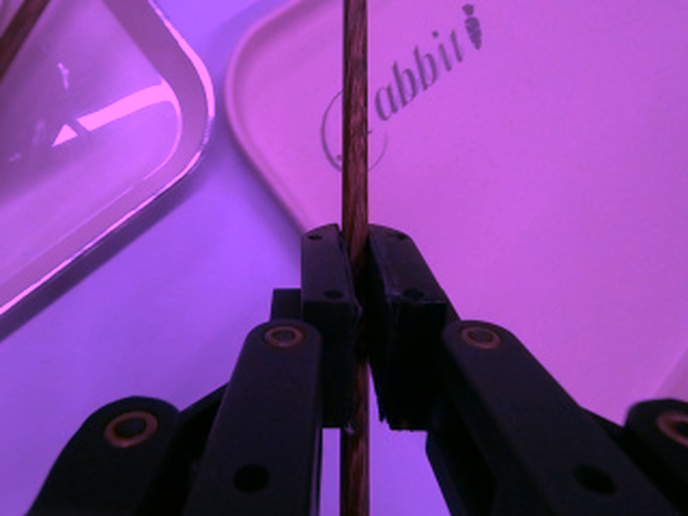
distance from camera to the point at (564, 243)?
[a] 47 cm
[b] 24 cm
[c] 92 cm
b
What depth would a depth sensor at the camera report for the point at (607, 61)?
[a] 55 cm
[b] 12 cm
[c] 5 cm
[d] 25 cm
d
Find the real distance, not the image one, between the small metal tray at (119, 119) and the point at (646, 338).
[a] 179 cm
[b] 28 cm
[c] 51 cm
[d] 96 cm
b
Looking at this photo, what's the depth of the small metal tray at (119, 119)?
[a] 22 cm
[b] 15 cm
b
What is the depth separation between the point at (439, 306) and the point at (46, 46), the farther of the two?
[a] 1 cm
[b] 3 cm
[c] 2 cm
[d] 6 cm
d
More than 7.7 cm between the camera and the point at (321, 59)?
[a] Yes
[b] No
a
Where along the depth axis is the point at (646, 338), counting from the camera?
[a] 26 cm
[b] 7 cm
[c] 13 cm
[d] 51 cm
a
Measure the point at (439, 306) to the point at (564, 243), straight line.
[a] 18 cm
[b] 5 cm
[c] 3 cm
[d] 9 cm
a
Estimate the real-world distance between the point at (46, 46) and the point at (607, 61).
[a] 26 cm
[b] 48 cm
a
